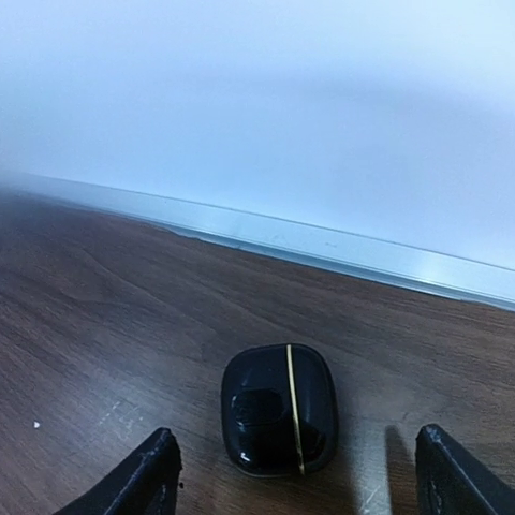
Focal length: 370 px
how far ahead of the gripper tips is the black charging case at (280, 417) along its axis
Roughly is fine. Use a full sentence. Projected onto the approach axis, the distance from the fingertips to the black charging case at (280, 417) comes to 1 inch.
